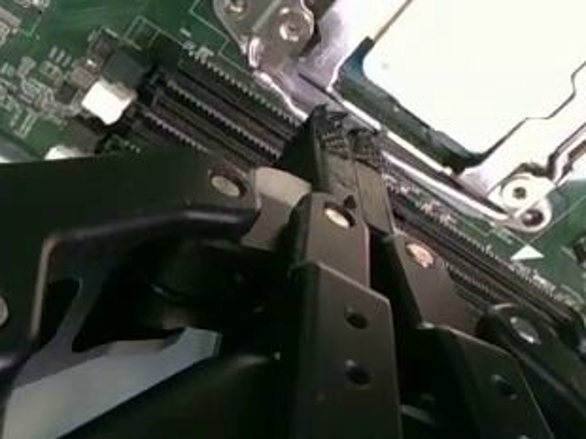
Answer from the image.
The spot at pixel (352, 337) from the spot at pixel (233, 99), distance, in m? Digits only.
0.10
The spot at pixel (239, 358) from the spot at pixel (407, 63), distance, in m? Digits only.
0.10
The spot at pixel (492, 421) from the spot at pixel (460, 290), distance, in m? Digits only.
0.13
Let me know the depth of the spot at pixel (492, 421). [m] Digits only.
0.09
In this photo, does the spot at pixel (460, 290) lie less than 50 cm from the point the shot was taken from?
Yep
